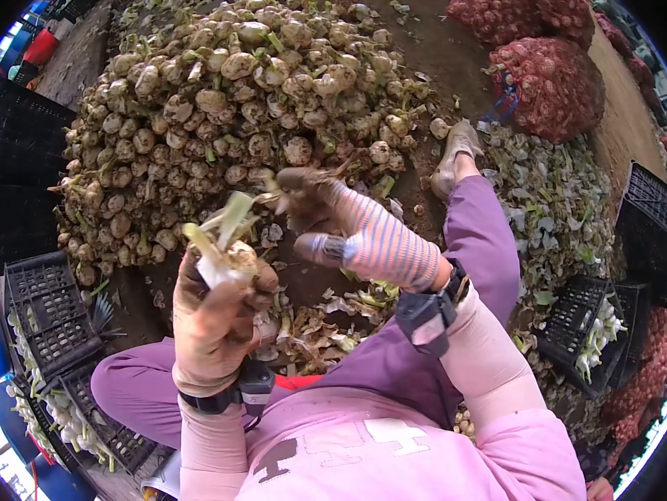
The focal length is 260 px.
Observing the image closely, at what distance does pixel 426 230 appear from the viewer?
59.9 centimetres

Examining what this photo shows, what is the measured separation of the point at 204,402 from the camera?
0.621ft

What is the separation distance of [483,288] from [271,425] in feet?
1.02

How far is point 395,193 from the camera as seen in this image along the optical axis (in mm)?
594

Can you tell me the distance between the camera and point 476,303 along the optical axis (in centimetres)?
21.9

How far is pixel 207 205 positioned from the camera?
54.8cm

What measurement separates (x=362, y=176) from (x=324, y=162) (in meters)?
0.09

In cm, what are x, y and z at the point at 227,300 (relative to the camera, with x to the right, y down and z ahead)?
(-6.9, 3.2, 15.5)

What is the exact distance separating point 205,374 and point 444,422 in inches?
12.46

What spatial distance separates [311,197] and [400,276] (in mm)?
104

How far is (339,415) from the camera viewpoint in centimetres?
25.8

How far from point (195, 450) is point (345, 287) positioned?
455 mm

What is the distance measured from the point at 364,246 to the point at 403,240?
35mm

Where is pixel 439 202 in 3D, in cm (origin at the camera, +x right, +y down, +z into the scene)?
(26.7, -12.1, 59.9)

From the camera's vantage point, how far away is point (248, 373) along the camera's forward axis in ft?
0.70

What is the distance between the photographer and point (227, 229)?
163mm

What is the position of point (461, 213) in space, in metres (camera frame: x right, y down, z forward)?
(0.218, -0.065, 0.395)

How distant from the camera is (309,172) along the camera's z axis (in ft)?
0.72
